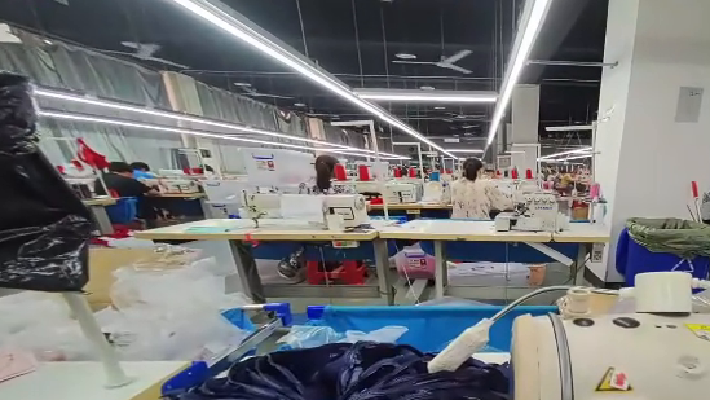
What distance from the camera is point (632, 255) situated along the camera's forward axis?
2313mm

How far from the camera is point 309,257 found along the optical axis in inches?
147.20

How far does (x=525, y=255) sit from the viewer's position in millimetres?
2201

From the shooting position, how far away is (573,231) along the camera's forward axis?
73.66 inches

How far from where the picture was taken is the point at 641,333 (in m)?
0.195

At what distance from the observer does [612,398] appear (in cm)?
16.5

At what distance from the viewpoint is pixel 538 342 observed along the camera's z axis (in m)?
0.205

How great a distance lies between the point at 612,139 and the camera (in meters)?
2.445

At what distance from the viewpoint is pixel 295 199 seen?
93.74 inches
